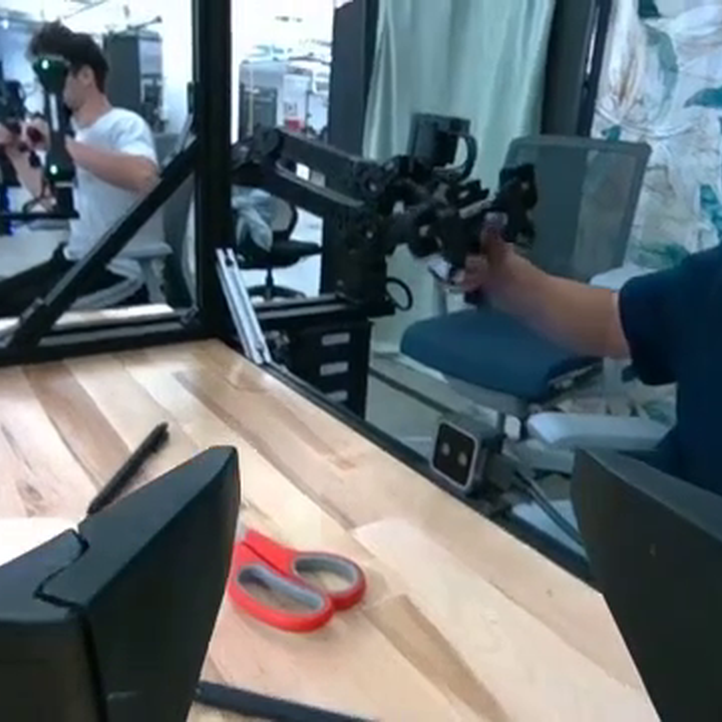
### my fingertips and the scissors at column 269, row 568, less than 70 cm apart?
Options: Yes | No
Yes

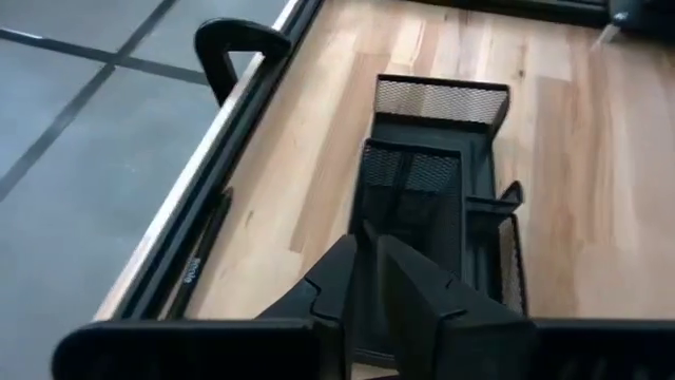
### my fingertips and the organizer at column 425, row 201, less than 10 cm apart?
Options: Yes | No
No

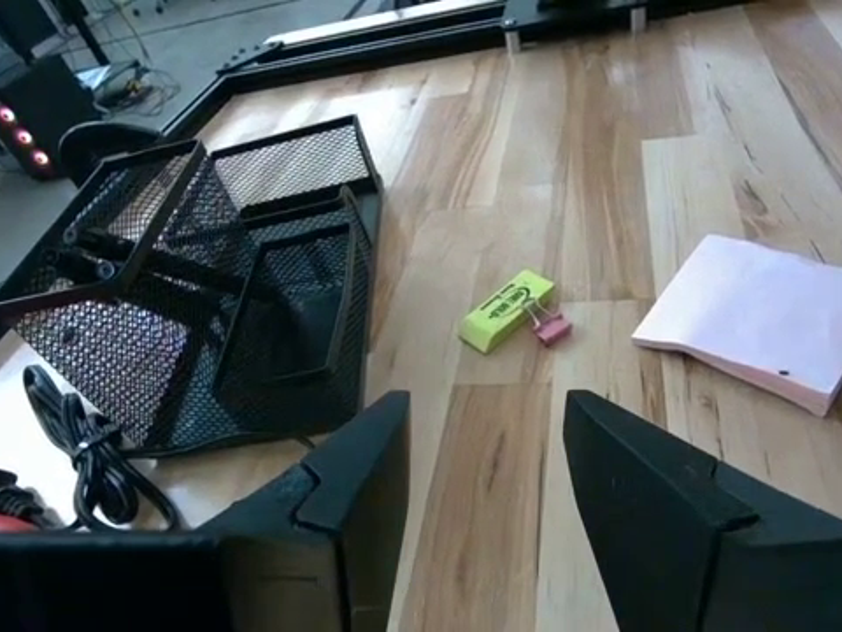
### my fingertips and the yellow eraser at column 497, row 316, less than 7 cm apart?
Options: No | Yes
No

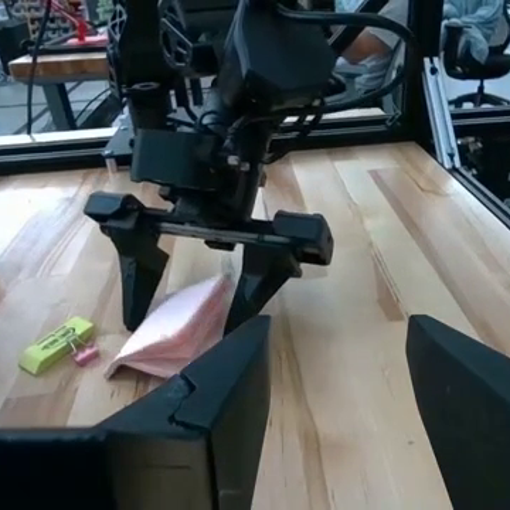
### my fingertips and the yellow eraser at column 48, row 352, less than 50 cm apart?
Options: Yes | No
Yes

